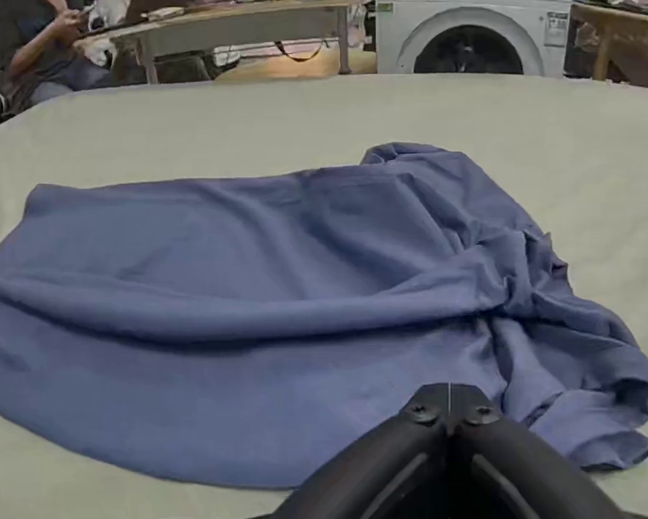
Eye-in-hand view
Question: Would you say the spot at pixel column 567, row 349 is behind the spot at pixel column 346, row 2, depth-wise, from the camera's view? Answer yes or no.
Answer: no

Question: Would you say the spot at pixel column 233, row 133 is behind the spot at pixel column 535, row 200, depth-wise, from the camera's view? Answer yes or no.
Answer: yes

Question: Would you say the spot at pixel column 509, row 488 is behind the spot at pixel column 170, row 380, depth-wise, from the camera's view? Answer yes or no.
Answer: no

